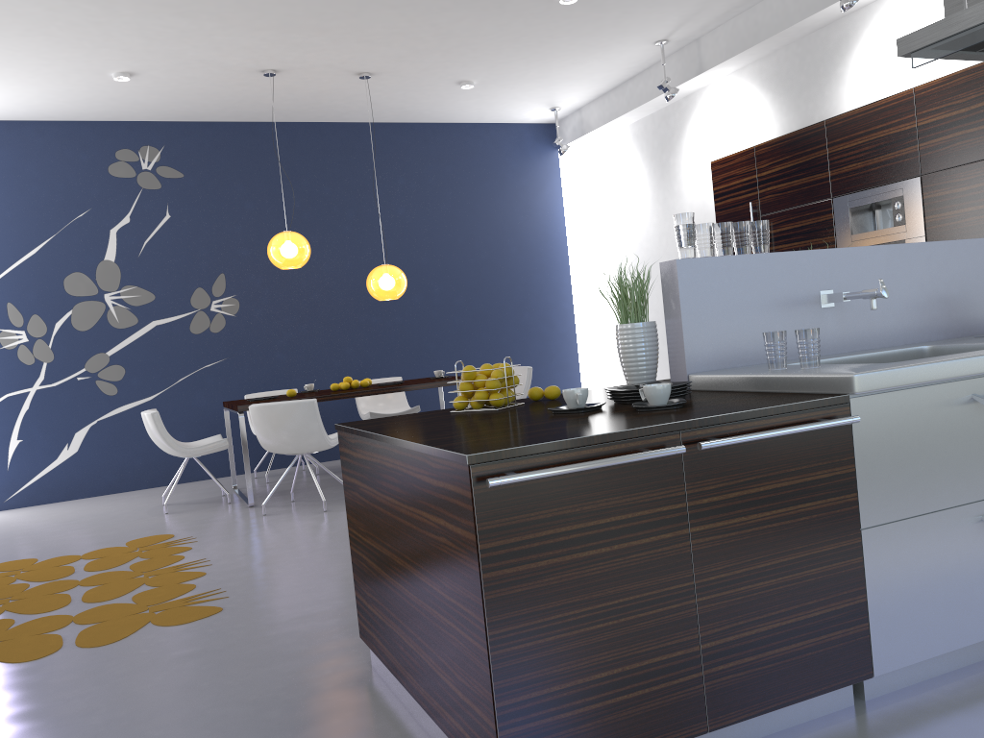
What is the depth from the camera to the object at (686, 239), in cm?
295.9
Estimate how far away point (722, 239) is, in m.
2.986
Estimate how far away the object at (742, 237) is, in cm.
305.3
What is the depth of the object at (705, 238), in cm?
299.0
